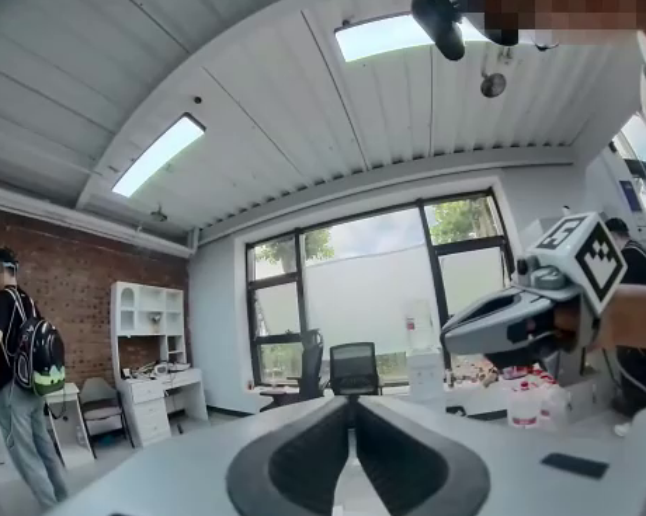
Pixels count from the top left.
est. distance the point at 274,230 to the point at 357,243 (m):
1.20
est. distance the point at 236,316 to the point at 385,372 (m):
2.11
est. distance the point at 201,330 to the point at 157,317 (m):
0.69
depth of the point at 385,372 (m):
2.19
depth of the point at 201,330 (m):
3.02
